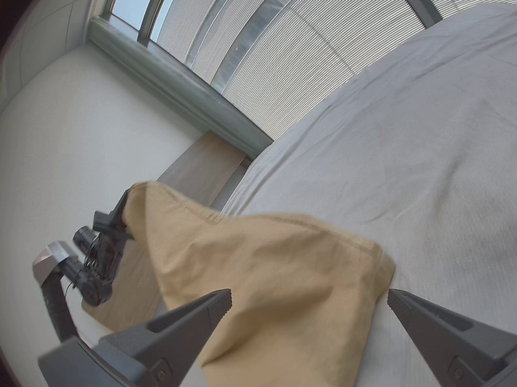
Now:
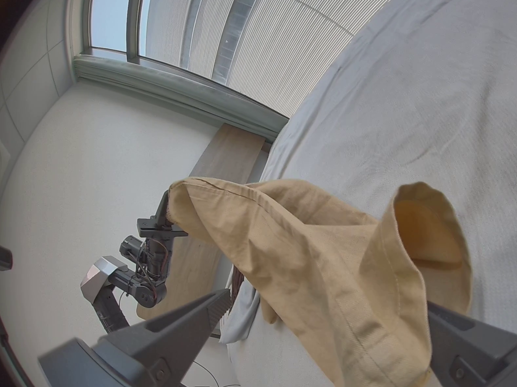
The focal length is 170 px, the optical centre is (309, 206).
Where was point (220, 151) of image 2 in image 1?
[198, 157]
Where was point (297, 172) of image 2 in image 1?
[267, 198]
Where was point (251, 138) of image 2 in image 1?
[233, 151]
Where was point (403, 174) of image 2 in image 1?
[356, 231]
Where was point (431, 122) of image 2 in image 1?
[394, 186]
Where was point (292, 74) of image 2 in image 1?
[286, 99]
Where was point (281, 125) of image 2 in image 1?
[264, 146]
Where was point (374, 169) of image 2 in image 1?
[333, 219]
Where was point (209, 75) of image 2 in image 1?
[210, 78]
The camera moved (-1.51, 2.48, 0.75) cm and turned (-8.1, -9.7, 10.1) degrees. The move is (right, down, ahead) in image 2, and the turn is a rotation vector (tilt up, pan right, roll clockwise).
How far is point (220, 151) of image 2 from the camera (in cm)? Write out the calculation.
Match in image 1: (198, 157)
Lens distortion: too large to triangulate
Depth ≈ 116.8 cm
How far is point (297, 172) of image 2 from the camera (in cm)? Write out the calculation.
Match in image 1: (267, 198)
Lens distortion: small
With the camera's turn undone = (267, 198) rotated by (8.1, 9.7, -10.1) degrees = (293, 179)
Shift in y = 179 - 172 = 7 px, too small to triangulate
Depth ≈ 49.2 cm
